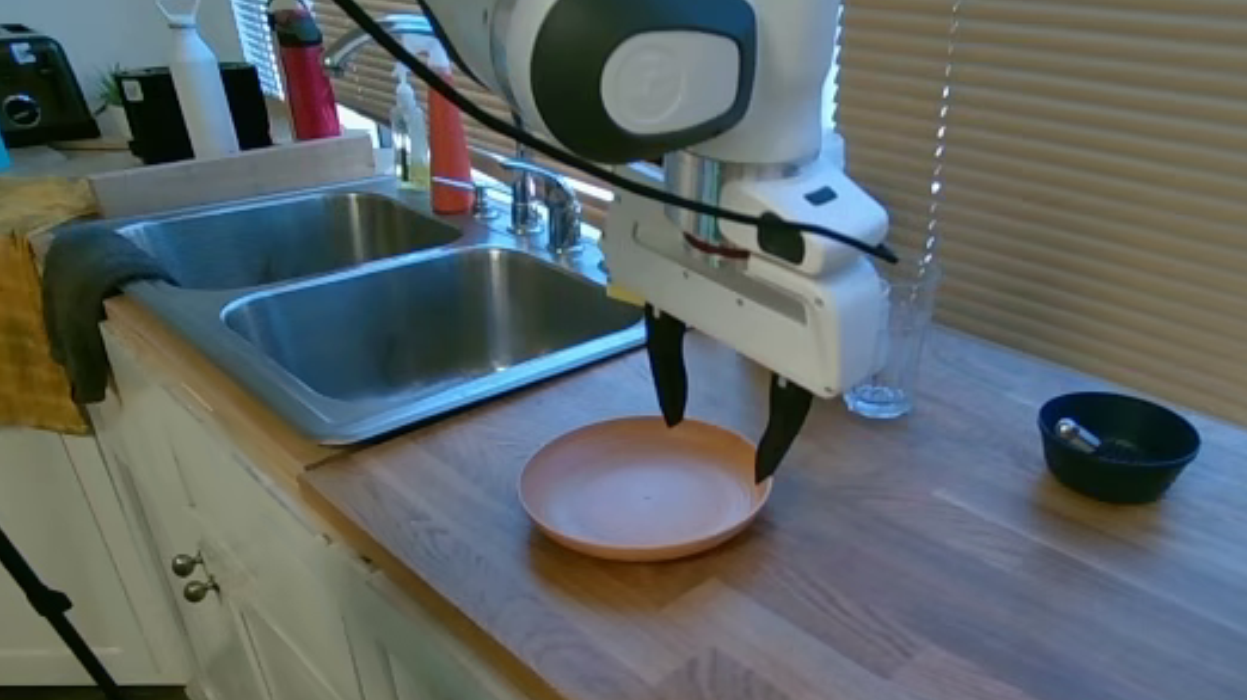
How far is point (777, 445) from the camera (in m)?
0.600
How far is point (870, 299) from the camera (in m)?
0.513
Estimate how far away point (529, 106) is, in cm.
42.7
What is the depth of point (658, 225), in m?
0.575
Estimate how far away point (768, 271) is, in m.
0.514
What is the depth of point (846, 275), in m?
0.503
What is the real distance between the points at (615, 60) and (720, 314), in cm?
19.2
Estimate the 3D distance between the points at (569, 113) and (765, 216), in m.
0.120
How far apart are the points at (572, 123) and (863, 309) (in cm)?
18.3
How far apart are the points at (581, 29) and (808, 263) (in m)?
0.159
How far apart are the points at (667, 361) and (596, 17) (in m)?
0.270
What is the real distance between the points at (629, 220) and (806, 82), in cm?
16.1
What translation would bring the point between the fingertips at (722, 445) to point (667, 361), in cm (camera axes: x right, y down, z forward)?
-3.7, -5.6, -1.7
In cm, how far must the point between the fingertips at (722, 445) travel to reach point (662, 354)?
7.5
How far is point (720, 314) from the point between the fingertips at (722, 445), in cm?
11.4
